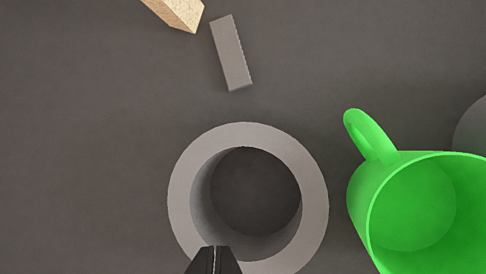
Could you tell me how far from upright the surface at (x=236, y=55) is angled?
90 degrees
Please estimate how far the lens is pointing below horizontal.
80 degrees
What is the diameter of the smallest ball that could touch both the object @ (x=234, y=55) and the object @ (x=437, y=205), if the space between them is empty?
7.7 centimetres
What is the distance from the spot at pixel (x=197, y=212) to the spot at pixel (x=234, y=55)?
12.5 centimetres
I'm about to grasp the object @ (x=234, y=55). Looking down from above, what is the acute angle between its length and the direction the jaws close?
75 degrees
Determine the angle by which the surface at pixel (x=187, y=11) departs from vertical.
0 degrees
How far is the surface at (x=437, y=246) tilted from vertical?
4 degrees
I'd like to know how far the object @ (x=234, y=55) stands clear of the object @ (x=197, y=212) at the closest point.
3.0 centimetres
